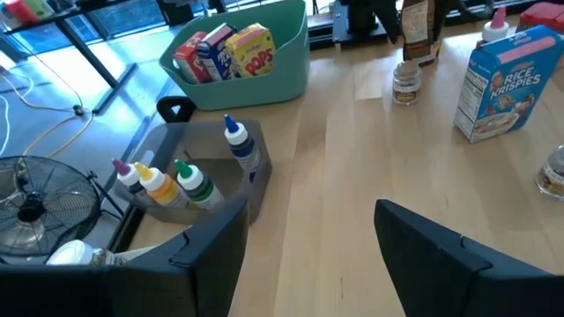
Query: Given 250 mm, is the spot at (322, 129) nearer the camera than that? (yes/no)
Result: no
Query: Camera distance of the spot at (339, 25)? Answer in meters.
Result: 0.633 m
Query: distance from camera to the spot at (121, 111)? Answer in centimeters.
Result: 252.4 cm
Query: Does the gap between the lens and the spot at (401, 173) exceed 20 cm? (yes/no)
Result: yes
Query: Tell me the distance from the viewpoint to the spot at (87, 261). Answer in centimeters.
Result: 29.8 cm
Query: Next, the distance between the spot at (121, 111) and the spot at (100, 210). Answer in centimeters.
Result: 131.1 cm
